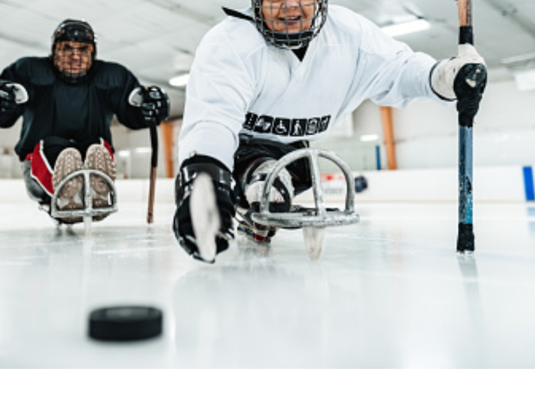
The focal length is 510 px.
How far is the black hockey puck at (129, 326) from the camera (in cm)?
74.4
